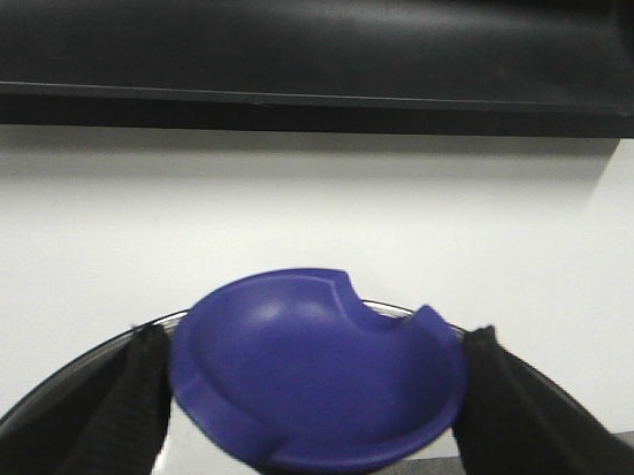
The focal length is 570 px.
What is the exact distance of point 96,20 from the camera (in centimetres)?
33.2

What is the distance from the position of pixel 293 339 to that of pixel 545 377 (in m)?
0.448

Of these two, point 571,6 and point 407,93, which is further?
point 571,6

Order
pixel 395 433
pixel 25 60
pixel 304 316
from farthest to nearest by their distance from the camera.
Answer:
pixel 25 60 → pixel 304 316 → pixel 395 433

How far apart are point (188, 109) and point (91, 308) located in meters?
0.177

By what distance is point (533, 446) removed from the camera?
0.268 feet

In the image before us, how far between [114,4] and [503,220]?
325mm

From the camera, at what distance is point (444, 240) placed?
455 mm

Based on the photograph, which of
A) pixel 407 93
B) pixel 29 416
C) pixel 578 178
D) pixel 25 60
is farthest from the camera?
pixel 578 178

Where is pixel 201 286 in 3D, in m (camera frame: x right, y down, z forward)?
(-0.085, 0.036, 0.421)

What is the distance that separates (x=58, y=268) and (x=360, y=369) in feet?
1.068

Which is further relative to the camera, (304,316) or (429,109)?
(429,109)

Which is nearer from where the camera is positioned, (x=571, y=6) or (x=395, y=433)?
(x=395, y=433)

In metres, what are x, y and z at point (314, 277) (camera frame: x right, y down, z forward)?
(-0.001, 0.010, 0.139)

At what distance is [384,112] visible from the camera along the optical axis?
0.339 metres

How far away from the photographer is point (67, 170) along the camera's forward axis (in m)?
0.374

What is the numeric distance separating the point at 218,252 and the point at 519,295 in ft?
0.840

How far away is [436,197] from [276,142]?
0.134m

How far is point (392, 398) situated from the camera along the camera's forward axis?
0.118 meters

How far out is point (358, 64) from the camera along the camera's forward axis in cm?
35.9

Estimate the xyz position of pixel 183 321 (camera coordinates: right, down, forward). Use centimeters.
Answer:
(-2.8, 1.8, 12.1)

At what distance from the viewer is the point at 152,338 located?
0.329 feet

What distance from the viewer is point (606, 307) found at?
0.508 m
